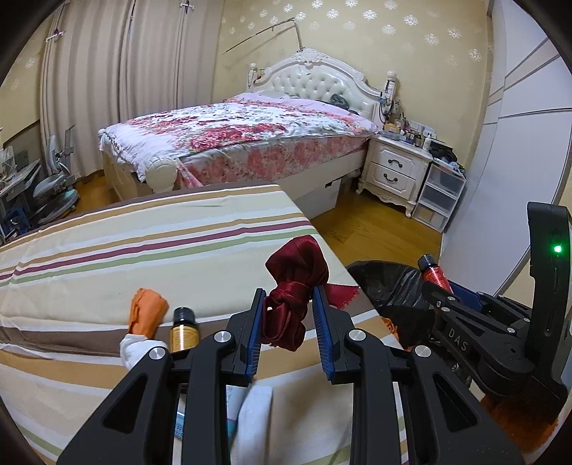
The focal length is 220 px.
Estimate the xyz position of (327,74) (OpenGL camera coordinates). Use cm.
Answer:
(39.4, 169.8, -175.1)

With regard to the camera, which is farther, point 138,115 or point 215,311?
point 138,115

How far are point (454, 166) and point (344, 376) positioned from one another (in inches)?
71.52

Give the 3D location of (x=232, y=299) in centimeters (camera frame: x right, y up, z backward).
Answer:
(-5.3, -5.5, -19.5)

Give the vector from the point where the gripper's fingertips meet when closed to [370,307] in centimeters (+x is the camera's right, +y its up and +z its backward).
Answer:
(8.1, -3.2, -6.9)

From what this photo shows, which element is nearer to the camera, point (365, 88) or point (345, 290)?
point (345, 290)

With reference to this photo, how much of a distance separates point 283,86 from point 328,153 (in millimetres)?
1608

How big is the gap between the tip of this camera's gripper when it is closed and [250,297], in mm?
80

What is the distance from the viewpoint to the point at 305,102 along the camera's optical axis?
67.88 inches

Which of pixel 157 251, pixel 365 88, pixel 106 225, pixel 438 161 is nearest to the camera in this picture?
pixel 157 251

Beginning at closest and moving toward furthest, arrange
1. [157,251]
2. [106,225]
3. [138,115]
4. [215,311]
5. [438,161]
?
[215,311] < [157,251] < [106,225] < [438,161] < [138,115]

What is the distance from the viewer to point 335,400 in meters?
0.13

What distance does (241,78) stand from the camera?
241.9 centimetres

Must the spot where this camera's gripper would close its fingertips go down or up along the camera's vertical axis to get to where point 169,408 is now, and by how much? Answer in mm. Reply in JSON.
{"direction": "down", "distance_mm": 20}

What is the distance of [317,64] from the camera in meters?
1.76

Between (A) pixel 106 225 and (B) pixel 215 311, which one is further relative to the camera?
(A) pixel 106 225

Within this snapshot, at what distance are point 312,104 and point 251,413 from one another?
2.02 m

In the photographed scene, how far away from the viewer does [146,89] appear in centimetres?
175.4

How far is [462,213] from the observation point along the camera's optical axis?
1166 millimetres

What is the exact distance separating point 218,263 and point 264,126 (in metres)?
0.81

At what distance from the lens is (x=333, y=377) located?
64 mm

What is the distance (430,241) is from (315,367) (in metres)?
1.65

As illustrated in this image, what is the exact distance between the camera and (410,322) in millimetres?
327

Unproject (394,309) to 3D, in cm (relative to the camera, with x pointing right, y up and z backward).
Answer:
(18.6, -12.3, -34.2)

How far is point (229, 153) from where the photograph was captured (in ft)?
2.18

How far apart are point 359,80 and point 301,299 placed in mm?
2267

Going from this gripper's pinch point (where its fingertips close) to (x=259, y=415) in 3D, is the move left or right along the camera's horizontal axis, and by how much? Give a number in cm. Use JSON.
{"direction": "left", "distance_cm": 2.0}
